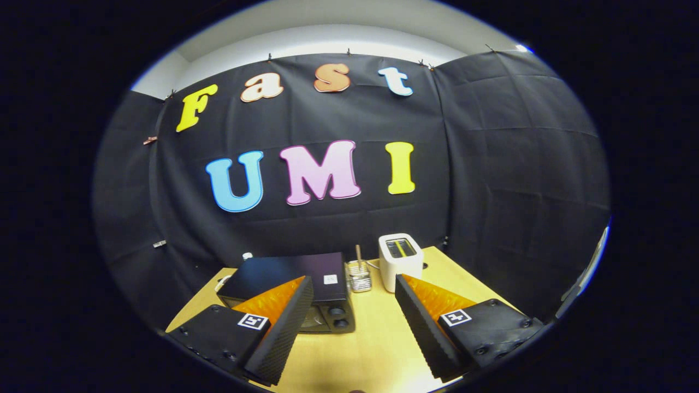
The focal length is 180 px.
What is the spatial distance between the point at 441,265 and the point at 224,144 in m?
1.301

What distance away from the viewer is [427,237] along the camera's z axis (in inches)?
43.86

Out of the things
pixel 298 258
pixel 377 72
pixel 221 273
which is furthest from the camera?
pixel 377 72

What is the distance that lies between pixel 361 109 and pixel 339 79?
0.294 metres

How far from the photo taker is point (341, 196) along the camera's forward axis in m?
0.956

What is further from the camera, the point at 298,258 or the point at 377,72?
the point at 377,72

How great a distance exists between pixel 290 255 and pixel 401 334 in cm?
76.9

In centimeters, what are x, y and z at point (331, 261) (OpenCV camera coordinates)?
(-6.3, 18.6, 47.8)

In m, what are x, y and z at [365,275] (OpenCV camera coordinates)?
(0.041, 0.312, 0.629)

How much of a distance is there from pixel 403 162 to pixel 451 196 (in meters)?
0.432

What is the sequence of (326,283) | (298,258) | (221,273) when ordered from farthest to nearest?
(221,273), (298,258), (326,283)

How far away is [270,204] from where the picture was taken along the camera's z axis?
87.6 centimetres

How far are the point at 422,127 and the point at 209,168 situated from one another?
4.418ft

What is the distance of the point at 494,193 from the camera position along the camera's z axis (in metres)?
0.779

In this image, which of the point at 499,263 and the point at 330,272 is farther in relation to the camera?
the point at 499,263

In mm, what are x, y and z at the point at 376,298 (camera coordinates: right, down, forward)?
(75, 361, 516)

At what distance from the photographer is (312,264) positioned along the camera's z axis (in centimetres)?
46.5

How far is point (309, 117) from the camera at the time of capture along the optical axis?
0.861m

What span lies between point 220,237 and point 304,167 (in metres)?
0.675

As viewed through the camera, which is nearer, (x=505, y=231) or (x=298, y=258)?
(x=298, y=258)

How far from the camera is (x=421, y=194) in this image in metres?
1.062

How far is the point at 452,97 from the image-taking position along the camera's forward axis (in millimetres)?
877

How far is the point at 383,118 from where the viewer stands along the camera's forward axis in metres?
0.955
